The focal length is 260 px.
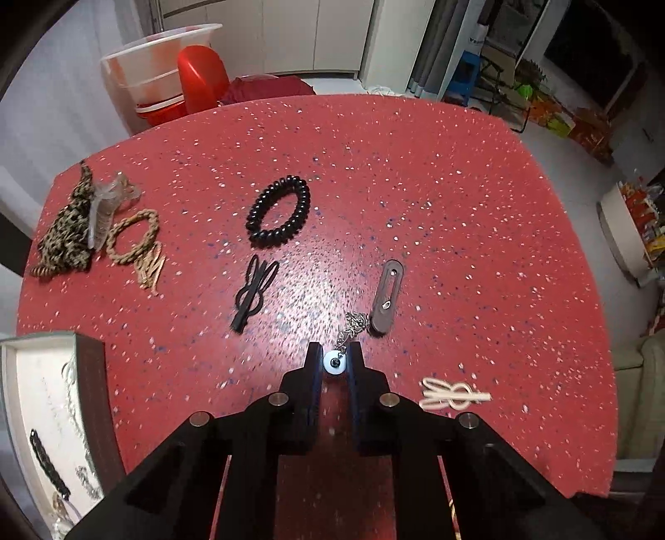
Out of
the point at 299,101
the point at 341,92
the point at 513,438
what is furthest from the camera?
the point at 341,92

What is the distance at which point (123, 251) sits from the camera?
16.7cm

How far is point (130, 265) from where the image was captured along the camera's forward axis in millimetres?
165

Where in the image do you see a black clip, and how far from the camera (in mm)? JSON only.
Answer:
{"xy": [253, 291], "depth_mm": 167}

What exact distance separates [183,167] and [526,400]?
15.13 inches

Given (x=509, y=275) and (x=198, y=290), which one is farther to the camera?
(x=509, y=275)

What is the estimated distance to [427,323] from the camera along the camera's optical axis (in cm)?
17.4

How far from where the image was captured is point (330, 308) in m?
0.171

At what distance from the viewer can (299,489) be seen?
127 mm

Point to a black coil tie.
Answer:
(278,211)

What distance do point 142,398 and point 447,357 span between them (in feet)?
0.731

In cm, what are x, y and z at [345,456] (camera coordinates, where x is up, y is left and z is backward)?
(-10.9, -0.7, -13.8)

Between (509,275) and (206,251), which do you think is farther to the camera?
(509,275)

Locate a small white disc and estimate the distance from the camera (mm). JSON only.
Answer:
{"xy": [334, 364], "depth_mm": 133}

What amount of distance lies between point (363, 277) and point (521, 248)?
0.580 ft

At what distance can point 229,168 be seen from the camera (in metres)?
0.206

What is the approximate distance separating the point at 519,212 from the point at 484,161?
0.078 m

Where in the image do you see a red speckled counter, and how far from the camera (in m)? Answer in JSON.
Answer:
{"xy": [456, 199], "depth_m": 0.220}

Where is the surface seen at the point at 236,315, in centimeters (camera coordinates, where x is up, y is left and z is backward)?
(-2.0, 6.3, -15.7)

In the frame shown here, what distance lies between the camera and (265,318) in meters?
0.164

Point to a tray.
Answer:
(89, 398)

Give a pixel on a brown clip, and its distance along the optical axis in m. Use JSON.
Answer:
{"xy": [387, 295], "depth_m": 0.176}

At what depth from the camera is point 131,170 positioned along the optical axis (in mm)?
201
